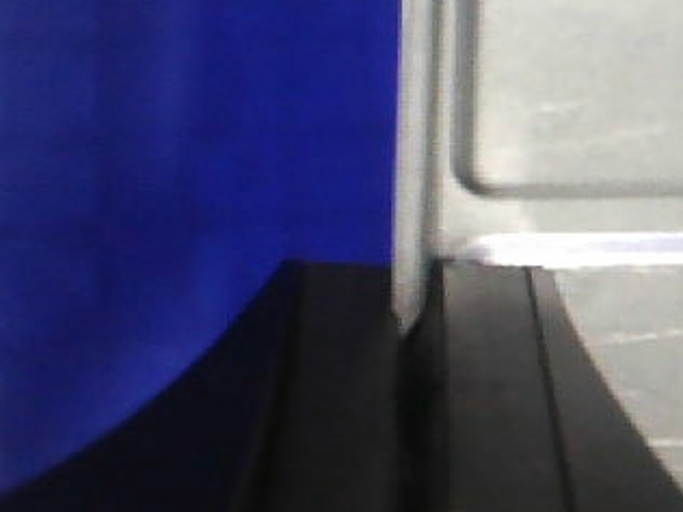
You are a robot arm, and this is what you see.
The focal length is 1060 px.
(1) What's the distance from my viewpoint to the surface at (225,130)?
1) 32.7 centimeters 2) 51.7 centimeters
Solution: 1
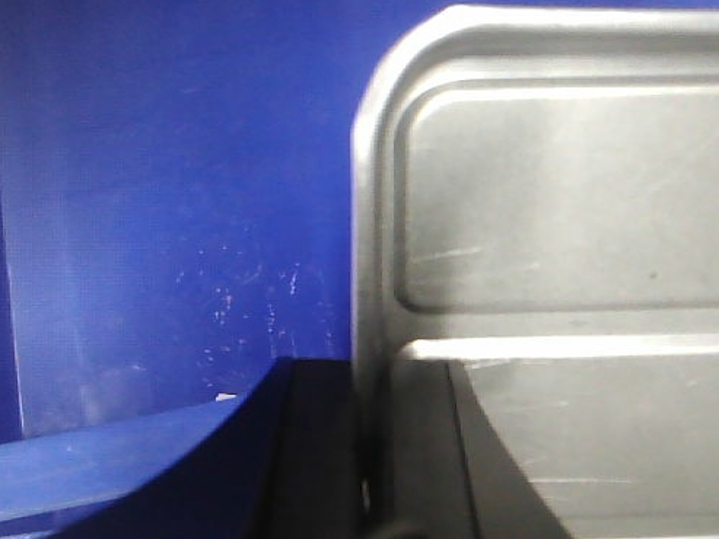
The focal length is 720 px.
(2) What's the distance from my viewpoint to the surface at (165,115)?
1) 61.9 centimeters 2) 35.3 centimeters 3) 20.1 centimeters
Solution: 2
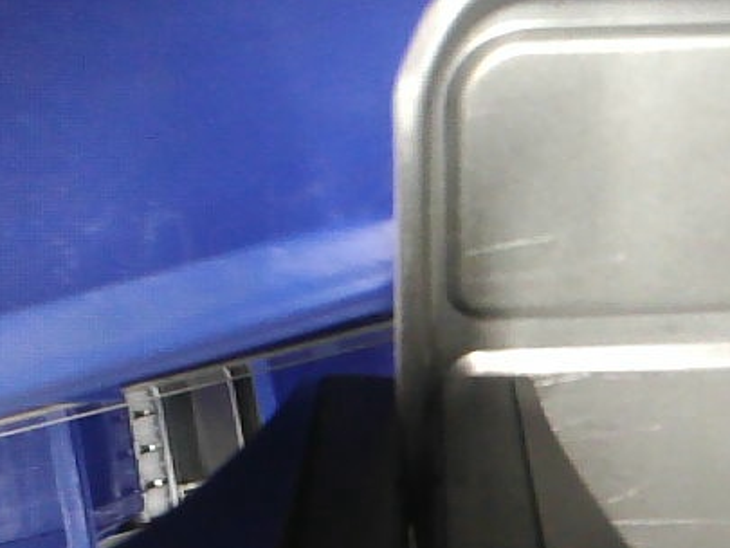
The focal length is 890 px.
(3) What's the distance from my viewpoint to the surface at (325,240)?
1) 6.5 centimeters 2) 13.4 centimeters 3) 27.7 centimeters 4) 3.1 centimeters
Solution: 2
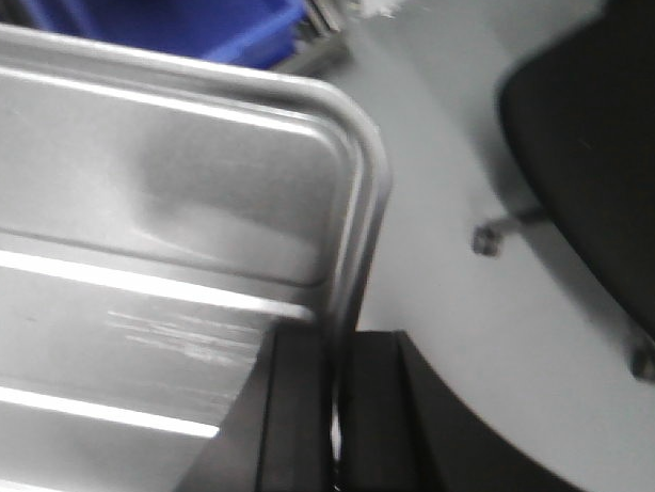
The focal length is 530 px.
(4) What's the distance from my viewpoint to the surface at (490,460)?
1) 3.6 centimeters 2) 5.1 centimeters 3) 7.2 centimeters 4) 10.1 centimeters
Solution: 3
